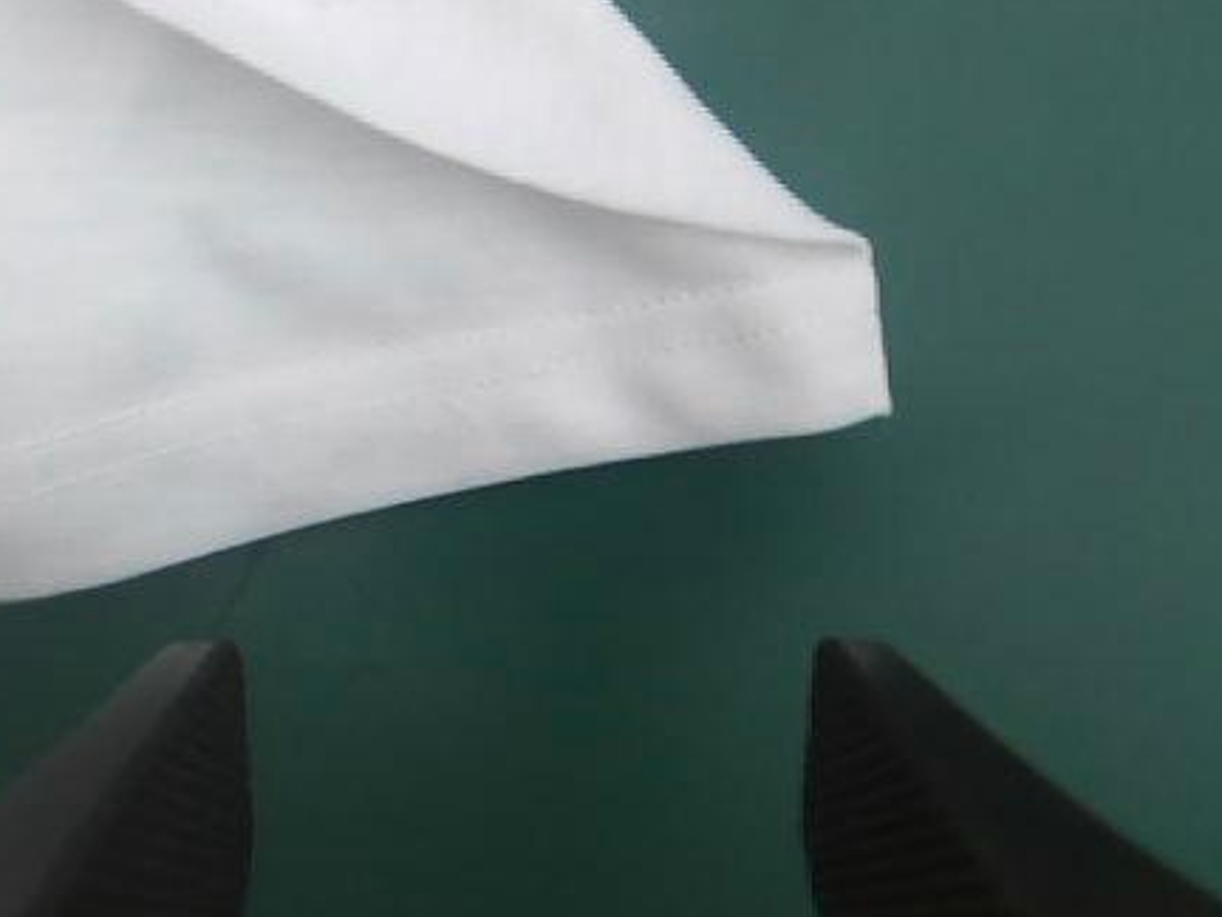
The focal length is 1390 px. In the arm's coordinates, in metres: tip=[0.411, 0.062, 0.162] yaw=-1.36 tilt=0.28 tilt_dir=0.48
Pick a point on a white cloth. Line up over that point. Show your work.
White cloth: at (131, 171)
Spot straight below the gripper: (553, 545)
Gap right in the picture ≈ -0.055 m
Gap up in the picture ≈ 0.052 m
Picture right, in the arm's axes = (cos(yaw), sin(yaw)) = (cos(-1.36), sin(-1.36)) = (0.209, -0.978)
Picture up, in the arm's axes = (-sin(yaw), cos(yaw)) = (0.978, 0.209)
Move = gap right * picture right + gap up * picture up = -0.055 * (0.209, -0.978) + 0.052 * (0.978, 0.209) = (0.039, 0.065) m
New position = tip + move = (0.411, 0.062) + (0.039, 0.065) = (0.450, 0.127) m
Distance to move = sqrt(0.039^2 + 0.065^2) = 0.076 m
Lined up before the move (within 0.02 m)? 0.076 >= 0.02, so no
